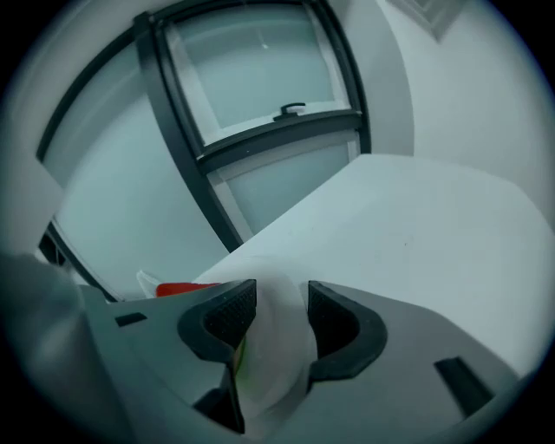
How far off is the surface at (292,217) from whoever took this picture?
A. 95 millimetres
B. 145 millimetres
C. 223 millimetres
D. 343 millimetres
C
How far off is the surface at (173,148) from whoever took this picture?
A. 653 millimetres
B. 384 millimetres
B
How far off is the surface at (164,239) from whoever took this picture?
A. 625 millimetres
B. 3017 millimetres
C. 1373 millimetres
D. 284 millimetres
A
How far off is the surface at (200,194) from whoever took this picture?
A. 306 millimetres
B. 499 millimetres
B
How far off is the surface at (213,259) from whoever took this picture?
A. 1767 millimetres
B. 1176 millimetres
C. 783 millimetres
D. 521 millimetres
C
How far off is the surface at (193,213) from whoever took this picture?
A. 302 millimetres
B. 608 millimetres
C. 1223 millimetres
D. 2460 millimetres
B
